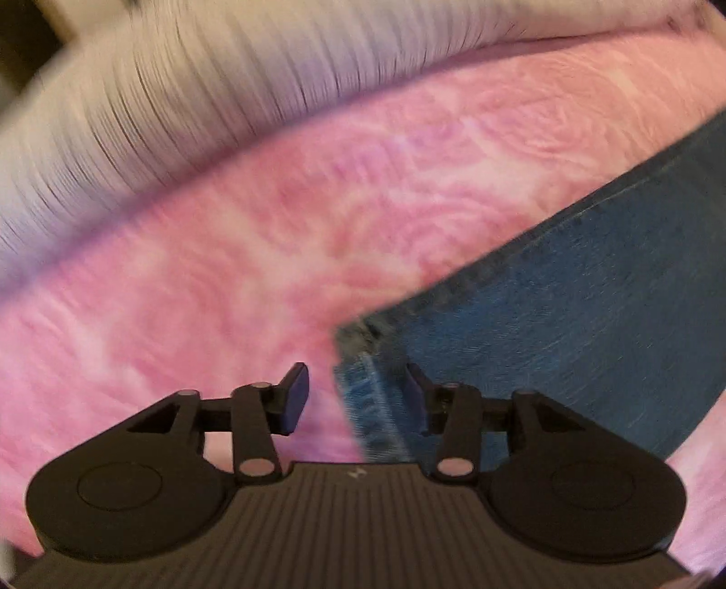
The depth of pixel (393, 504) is 0.056m.
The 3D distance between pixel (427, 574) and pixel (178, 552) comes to 0.040m.
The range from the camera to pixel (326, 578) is 0.038m.
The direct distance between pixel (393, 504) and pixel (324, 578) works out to 0.022m.
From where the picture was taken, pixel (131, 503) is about 0.046m away.
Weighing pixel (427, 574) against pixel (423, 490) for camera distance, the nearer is pixel (427, 574).
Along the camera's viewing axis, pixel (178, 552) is 0.037m out.
